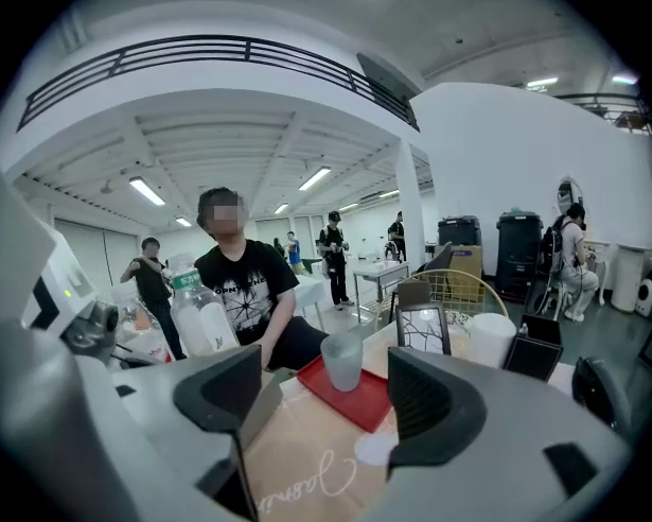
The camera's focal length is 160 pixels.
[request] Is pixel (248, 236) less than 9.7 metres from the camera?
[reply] yes
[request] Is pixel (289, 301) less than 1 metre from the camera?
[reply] yes
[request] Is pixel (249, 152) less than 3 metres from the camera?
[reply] yes
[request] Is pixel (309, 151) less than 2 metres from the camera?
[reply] no
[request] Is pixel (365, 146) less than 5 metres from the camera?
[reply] yes
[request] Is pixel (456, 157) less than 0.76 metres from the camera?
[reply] no
